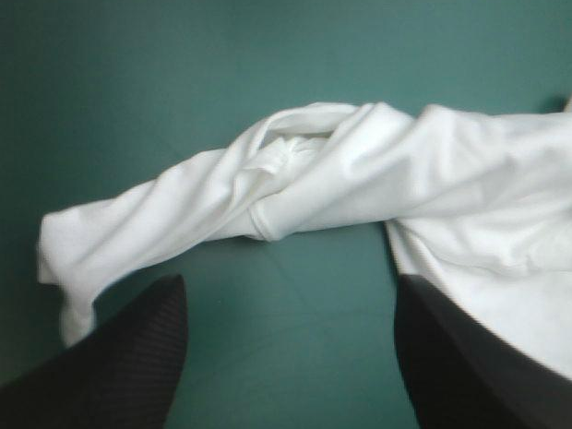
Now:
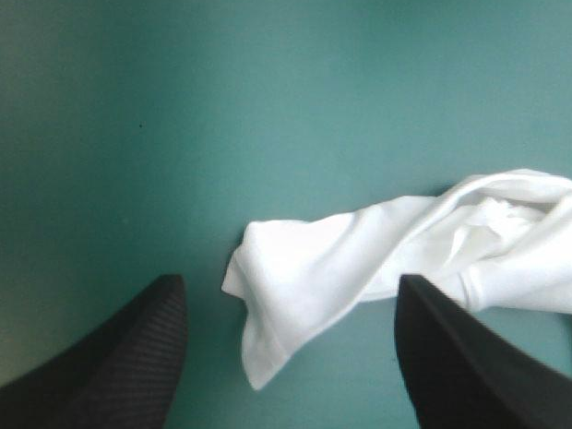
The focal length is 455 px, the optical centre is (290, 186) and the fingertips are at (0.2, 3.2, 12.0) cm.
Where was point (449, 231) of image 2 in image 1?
[234, 176]
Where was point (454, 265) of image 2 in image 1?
[240, 206]
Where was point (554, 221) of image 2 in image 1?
[327, 148]
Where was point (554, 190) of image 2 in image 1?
[334, 117]
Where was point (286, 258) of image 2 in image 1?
[81, 238]
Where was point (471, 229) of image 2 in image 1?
[250, 172]
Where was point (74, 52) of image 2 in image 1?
out of view
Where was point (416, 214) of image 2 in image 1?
[209, 168]
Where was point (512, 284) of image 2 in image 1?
[293, 211]
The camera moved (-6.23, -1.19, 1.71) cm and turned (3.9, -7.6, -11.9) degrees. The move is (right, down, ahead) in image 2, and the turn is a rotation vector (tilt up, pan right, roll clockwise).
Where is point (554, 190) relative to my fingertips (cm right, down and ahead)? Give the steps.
Same point in image 1: (334, 117)
Lens distortion: small
Corrected for the turn = (334, 117) rotated by (-3.9, 7.6, 11.9) degrees = (406, 164)
Shift in x = 406 − 554 = -148 px
Pixels from centre = 406 − 290 = 116 px
Depth = (focal length × move right − pixels from centre × move ahead) / shift = (455 × (-6.23) − 116 × 1.71) / (-148) = (-2834.65 − 198.36) / (-148) = -3033.01 / (-148) = 20.5 cm
Right of the camera = (x − centre x) × depth / focal length = (554 − 290) × 20.5 / 455 = 11.9 cm
Down from the camera = (y − centre y) × depth / focal length = (190 − 186) × 20.5 / 455 = 0.2 cm
Offset = (right, down, depth) − fingertips = (11.9, 0.2, 20.5) − (0.2, 3.2, 12.0) = (11.7, -3.0, 8.5) cm
Between the fingers? no
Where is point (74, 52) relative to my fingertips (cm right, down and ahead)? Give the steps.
Same point in image 1: out of view, so can't triangulate
Estimated depth ≈ 21.2 cm
Right of the camera ≈ -9.9 cm
Down from the camera ≈ -6.2 cm
Offset = (right, down, depth) − fingertips = (-9.9, -6.2, 21.2) − (0.2, 3.2, 12.0) = (-10.1, -9.4, 9.2) cm
Between the fingers? no
